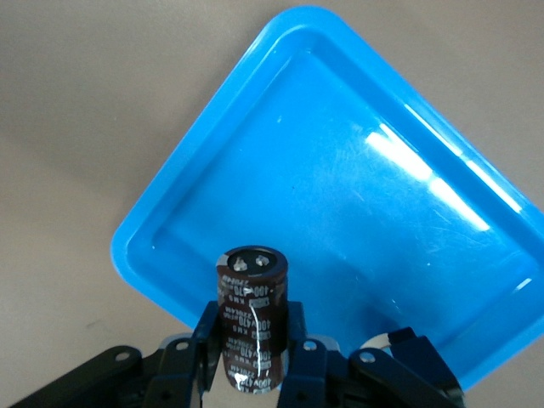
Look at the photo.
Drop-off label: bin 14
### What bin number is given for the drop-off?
Bin 14

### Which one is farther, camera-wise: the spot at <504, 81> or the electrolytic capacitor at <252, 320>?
the spot at <504, 81>

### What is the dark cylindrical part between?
The black gripper fingers

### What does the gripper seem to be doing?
Holding a component near a container

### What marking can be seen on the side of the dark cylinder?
It has small pale printed text on its side.

